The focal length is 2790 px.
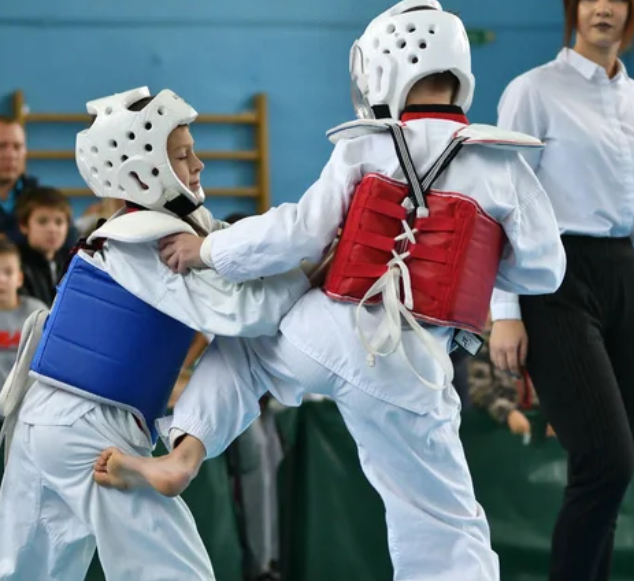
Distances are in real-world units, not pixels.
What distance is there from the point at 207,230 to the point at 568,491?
4.60 feet

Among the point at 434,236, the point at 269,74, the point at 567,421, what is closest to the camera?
the point at 434,236

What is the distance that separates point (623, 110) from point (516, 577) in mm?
4462

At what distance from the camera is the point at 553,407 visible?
7.68 m

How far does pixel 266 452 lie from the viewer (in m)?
11.9

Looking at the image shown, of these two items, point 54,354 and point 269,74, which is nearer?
point 54,354

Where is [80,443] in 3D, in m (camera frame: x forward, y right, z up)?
(6.48, -0.55, -0.35)

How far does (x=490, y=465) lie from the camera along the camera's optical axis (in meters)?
12.1

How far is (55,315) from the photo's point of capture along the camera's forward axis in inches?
263

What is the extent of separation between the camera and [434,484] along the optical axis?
20.8 ft

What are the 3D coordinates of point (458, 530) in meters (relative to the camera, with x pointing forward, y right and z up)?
(6.33, 0.32, -0.54)

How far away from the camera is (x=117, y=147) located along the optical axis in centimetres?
664

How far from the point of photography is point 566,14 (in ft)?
26.8

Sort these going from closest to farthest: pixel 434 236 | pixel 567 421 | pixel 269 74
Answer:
pixel 434 236
pixel 567 421
pixel 269 74

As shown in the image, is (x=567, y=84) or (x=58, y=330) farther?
(x=567, y=84)

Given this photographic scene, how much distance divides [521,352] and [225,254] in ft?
5.67

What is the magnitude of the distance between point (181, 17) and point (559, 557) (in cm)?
1407

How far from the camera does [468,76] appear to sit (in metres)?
6.59

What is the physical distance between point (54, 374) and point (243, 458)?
5.23m

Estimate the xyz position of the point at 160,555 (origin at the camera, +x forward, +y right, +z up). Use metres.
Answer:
(6.31, -0.35, -0.60)

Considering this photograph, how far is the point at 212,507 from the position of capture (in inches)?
463

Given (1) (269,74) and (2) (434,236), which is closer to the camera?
(2) (434,236)

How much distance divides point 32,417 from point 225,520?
17.0 feet
